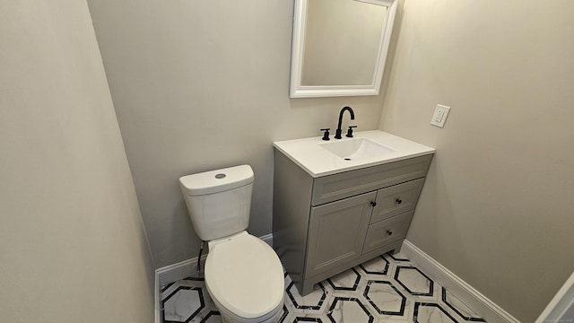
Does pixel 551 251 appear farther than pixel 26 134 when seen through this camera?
Yes

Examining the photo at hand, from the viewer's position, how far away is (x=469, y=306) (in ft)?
4.67

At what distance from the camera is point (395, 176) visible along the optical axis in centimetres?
138

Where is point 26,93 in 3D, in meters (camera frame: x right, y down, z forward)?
(-0.45, -0.12, 0.40)

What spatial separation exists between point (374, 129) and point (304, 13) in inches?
38.6

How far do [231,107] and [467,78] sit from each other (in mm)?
1269

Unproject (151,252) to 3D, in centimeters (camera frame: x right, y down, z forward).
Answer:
(-80, 53, 136)

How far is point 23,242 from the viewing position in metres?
0.33

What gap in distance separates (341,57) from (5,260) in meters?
1.56

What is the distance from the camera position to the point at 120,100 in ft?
3.36

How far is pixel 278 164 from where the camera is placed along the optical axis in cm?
145

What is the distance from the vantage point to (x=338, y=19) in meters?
1.37

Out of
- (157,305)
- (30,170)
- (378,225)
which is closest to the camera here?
(30,170)

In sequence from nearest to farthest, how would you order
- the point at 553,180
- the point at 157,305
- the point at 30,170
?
the point at 30,170 < the point at 553,180 < the point at 157,305

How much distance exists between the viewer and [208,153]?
4.25 feet

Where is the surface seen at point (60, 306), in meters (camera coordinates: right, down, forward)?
(-0.38, 0.25, 0.40)

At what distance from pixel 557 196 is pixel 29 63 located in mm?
1800

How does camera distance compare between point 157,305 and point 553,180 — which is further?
point 157,305

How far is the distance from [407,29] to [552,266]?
1.46 meters

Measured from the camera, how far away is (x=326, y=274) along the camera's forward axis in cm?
145

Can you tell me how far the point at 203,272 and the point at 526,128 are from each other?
1.96 metres

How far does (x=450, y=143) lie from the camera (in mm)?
1367

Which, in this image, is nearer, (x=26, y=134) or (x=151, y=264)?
(x=26, y=134)
